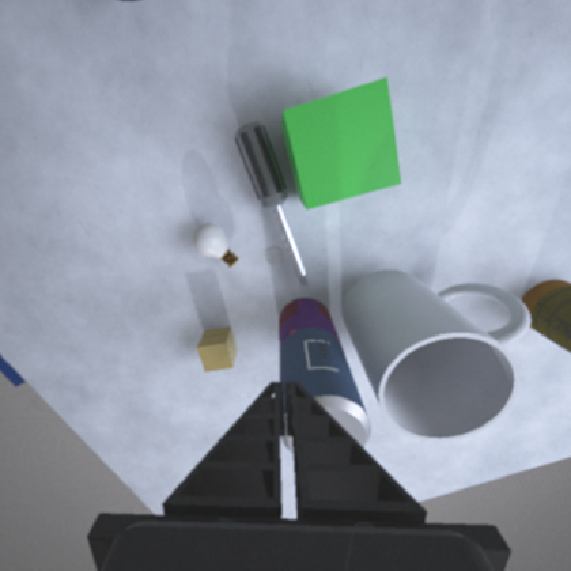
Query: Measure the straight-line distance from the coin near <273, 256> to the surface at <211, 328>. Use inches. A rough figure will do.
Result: 4in
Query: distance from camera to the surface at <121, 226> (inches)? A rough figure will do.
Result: 10in
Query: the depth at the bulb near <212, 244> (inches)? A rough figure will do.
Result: 9in
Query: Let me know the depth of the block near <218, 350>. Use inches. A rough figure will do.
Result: 11in
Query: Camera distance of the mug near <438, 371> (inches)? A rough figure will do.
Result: 10in
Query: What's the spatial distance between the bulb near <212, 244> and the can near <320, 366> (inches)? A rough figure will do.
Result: 5in
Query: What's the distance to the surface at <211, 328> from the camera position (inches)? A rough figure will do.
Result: 12in
